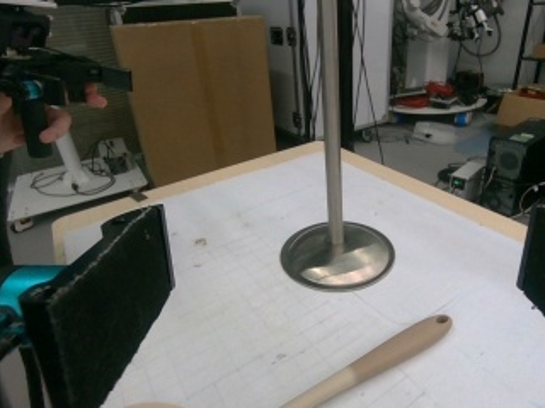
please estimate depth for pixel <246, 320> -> approx. 396mm
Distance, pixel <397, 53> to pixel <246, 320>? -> approx. 3219mm
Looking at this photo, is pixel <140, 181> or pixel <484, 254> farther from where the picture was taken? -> pixel <140, 181>
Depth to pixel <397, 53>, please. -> approx. 3072mm
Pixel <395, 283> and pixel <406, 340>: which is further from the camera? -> pixel <395, 283>
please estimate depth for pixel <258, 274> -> approx. 461mm
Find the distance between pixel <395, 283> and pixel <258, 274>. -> approx. 166mm
